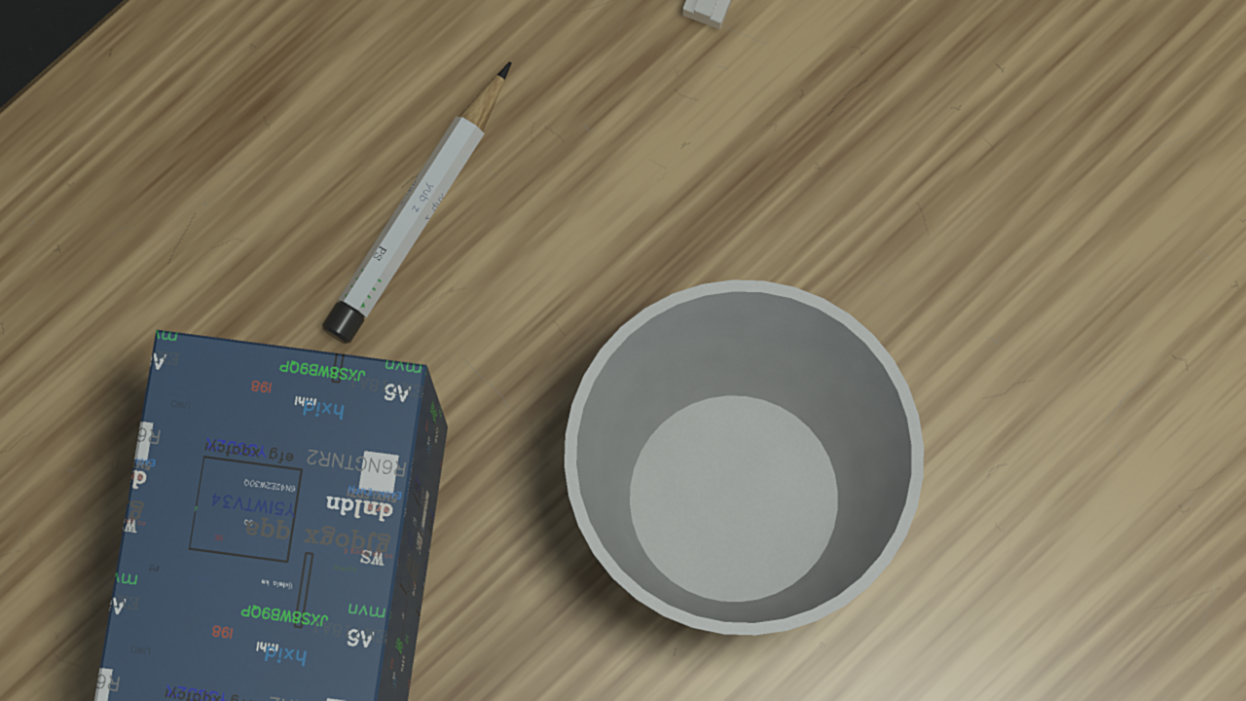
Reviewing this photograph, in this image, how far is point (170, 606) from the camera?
746 mm

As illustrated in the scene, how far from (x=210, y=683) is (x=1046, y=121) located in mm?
292

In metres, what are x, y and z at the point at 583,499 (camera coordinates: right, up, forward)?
(-0.010, -0.038, 0.768)

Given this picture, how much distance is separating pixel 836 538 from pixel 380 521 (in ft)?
0.47

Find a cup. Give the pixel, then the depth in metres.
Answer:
(744, 457), 0.844 metres

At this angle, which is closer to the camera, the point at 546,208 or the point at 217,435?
the point at 217,435

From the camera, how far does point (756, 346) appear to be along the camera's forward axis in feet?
2.66

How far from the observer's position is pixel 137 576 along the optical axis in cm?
74.7

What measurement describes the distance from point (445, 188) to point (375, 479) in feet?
0.43

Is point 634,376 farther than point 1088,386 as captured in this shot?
No

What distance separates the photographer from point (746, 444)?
844mm

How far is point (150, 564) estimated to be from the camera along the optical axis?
74.8 cm

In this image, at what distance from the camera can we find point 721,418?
33.30 inches

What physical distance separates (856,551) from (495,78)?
0.573ft

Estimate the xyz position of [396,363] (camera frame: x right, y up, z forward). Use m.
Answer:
(-0.056, -0.003, 0.758)

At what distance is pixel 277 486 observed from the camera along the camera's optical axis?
29.60 inches

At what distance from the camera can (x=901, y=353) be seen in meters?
0.85
